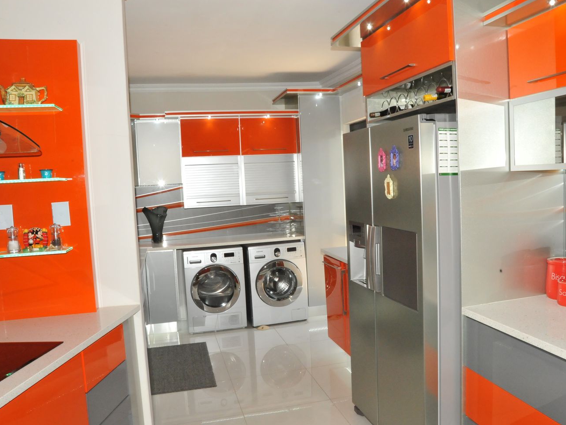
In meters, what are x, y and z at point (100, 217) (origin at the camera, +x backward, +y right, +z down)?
(-2.67, -1.00, 0.03)

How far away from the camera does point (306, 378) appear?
146 inches

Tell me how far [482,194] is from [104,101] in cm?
202

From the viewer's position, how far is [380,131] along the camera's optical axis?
8.24 feet

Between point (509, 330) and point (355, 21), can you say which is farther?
point (355, 21)

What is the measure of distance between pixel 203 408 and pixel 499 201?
7.82 ft

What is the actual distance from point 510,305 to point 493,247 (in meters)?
0.28

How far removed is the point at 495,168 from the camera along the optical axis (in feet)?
7.17

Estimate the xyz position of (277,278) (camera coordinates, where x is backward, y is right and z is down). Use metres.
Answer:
(-5.11, -0.06, 0.70)

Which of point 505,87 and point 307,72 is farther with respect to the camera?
point 307,72

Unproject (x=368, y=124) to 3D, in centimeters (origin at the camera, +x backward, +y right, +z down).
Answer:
(-290, 52, -54)

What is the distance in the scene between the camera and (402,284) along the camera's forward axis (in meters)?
2.38

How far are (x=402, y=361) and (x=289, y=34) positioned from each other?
261cm

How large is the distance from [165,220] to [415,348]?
3.94 metres

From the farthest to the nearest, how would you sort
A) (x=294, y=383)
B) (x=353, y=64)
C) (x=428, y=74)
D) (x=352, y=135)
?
(x=353, y=64), (x=294, y=383), (x=352, y=135), (x=428, y=74)

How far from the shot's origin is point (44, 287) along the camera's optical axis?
2.56 meters

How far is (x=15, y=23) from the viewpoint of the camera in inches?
99.9

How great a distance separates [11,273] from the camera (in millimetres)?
2533

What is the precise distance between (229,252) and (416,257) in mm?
2966

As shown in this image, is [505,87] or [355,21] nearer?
[505,87]

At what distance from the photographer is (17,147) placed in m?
2.13

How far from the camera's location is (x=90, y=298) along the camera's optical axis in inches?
103

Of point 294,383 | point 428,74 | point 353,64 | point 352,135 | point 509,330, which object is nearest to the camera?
point 509,330
